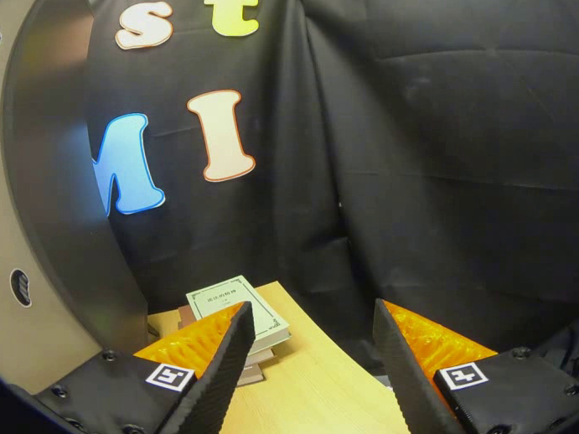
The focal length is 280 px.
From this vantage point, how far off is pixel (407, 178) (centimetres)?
~64.4 centimetres.
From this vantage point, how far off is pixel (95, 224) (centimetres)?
~41.1 centimetres.
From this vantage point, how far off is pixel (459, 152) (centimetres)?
~52.6 centimetres.
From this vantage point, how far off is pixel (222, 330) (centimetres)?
~11.7 centimetres.
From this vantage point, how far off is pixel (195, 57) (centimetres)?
~63.3 centimetres.
